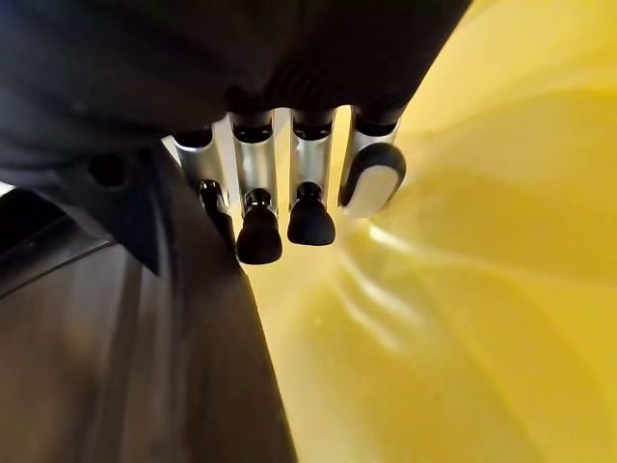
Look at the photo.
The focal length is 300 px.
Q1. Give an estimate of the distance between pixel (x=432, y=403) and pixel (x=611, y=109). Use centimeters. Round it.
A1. 17 centimeters

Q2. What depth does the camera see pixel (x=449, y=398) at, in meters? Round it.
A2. 0.16 meters

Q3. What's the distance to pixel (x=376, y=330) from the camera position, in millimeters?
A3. 190 millimeters

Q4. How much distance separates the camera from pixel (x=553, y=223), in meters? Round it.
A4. 0.15 meters

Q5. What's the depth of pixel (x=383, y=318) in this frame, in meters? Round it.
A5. 0.19 meters

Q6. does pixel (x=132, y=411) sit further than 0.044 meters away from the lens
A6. yes

